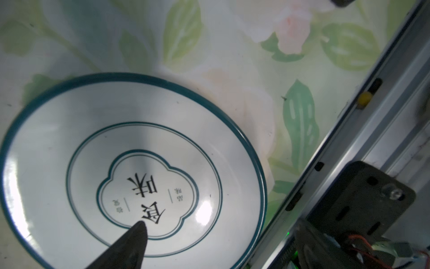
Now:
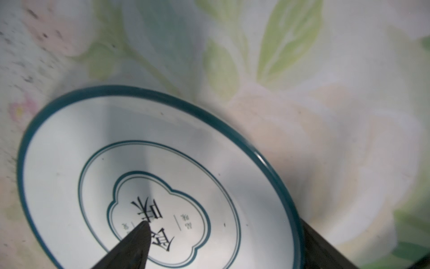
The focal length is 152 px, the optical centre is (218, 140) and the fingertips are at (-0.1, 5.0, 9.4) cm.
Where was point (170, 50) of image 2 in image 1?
[90, 34]
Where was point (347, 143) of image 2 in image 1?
[232, 110]
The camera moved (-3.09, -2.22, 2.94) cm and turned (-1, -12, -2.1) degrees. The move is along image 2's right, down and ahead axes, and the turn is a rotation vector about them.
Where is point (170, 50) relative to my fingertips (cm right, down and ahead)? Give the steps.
Match in image 1: (90, 34)
Lens distortion: small
With the camera's turn undone = (90, 34) rotated by (1, 12, 2.1) degrees = (139, 41)
Parallax in x = 139 - 170 = -31 px
Pixels from centre = 139 - 218 = -79 px
Depth = (focal length * move right - pixels from centre * move ahead) / parallax = (152 * (-3.09) - (-79) * 2.94) / (-31) = (-469.68 - (-232.26)) / (-31) = -237.42 / (-31) = 7.7 cm
Right of the camera ≈ -2.4 cm
Down from the camera ≈ -4.3 cm
Offset = (right, down, depth) - fingertips = (-2.4, -4.3, 7.7) - (-0.1, 5.0, 9.4) = (-2.3, -9.3, -1.7) cm
Between the fingers? no
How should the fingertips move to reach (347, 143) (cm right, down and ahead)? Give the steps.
Match in image 1: (232, 110)
Lens distortion: small
With the camera's turn undone = (232, 110) rotated by (1, 12, 2.1) degrees = (267, 107)
Parallax in x = 267 - 347 = -80 px
Pixels from centre = 267 - 218 = 49 px
Depth = (focal length * move right - pixels from centre * move ahead) / parallax = (152 * (-3.09) - 49 * 2.94) / (-80) = (-469.68 - 144.06) / (-80) = -613.74 / (-80) = 7.7 cm
Right of the camera = (x - centre x) * depth / focal length = (347 - 218) * 7.7 / 152 = 6.5 cm
Down from the camera = (y - centre y) * depth / focal length = (143 - 140) * 7.7 / 152 = 0.2 cm
Offset = (right, down, depth) - fingertips = (6.5, 0.2, 7.7) - (-0.1, 5.0, 9.4) = (6.6, -4.8, -1.7) cm
Between the fingers? no
